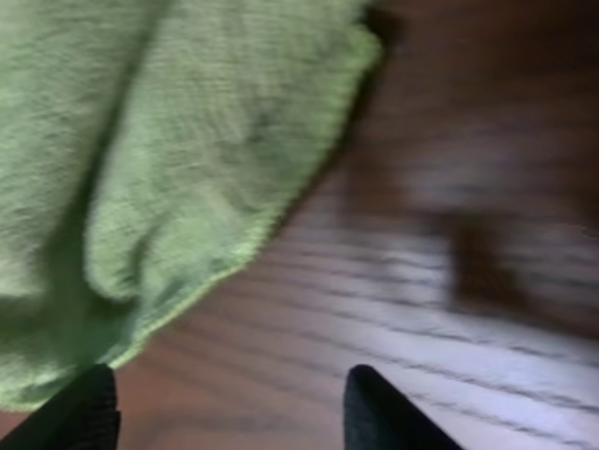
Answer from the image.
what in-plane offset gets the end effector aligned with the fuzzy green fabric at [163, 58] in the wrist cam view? Left 13 mm; up 58 mm.
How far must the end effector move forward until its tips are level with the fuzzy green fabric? 37 mm.
